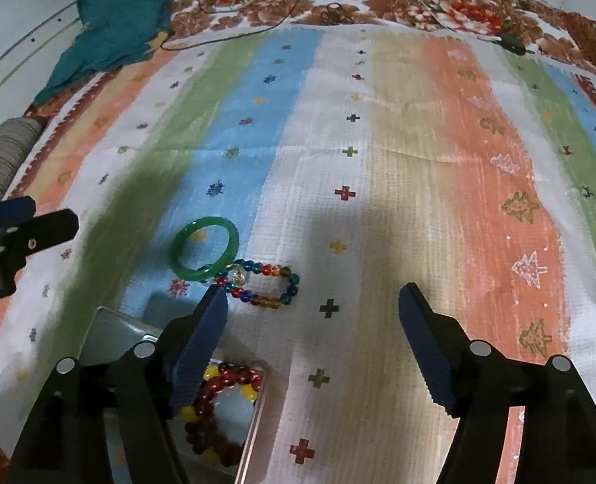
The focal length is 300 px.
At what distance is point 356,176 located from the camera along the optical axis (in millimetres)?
297

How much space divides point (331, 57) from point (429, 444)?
547 millimetres

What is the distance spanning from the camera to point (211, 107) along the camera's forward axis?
409 millimetres

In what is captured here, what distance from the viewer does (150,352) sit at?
75mm

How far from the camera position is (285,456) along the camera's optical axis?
17.5 cm

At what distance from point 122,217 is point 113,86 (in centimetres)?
45.3

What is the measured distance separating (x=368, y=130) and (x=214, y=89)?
10.85 inches

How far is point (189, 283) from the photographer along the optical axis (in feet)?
0.879

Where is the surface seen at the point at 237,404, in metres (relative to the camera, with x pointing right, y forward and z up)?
(-0.048, 0.204, -0.126)

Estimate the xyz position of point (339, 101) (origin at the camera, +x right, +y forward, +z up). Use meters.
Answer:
(0.054, 0.369, 0.188)

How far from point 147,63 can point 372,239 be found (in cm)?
67.9

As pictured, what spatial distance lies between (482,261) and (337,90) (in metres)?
0.301

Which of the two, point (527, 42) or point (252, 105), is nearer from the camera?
point (252, 105)

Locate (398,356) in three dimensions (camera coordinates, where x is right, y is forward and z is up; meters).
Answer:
(0.074, 0.207, -0.088)

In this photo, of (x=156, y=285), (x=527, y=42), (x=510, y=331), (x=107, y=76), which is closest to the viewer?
(x=510, y=331)

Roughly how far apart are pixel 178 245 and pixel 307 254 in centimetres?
13.4

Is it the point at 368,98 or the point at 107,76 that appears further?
the point at 107,76

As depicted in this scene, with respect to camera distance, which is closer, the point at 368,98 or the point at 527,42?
the point at 368,98

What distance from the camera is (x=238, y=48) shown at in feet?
1.674

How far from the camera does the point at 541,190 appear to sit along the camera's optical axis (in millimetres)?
258

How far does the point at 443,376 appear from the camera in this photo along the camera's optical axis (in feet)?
0.222

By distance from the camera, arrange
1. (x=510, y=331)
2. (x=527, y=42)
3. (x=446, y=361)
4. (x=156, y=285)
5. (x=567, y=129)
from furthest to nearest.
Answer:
1. (x=527, y=42)
2. (x=567, y=129)
3. (x=156, y=285)
4. (x=510, y=331)
5. (x=446, y=361)

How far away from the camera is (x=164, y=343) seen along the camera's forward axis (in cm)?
8.0
